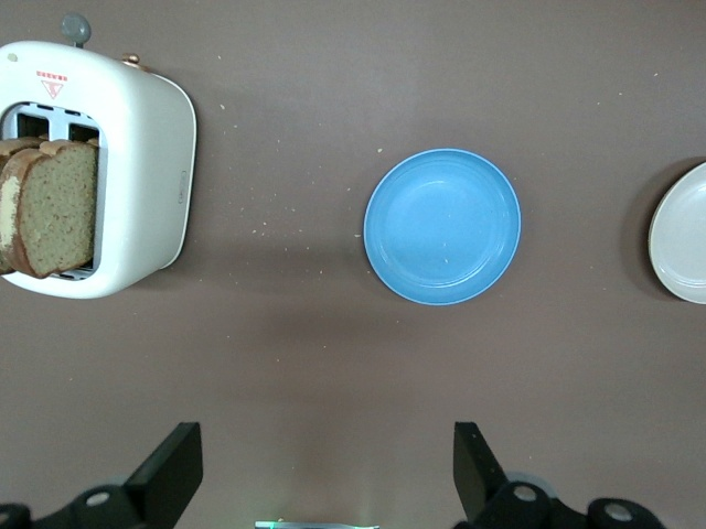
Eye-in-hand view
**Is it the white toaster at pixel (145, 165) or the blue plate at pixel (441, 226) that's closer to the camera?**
That's the white toaster.

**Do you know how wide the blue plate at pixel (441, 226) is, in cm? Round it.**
Roughly 20 centimetres.

